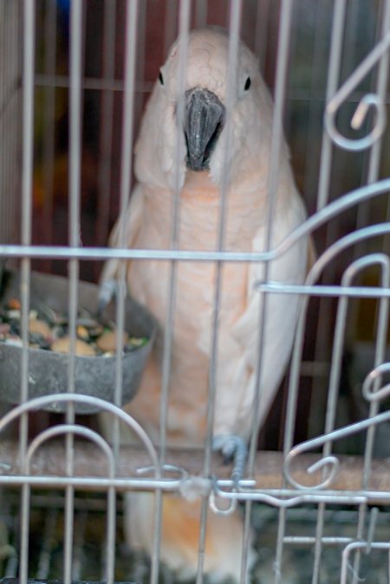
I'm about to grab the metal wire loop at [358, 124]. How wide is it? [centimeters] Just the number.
3.2

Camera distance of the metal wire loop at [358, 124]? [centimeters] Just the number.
52.1

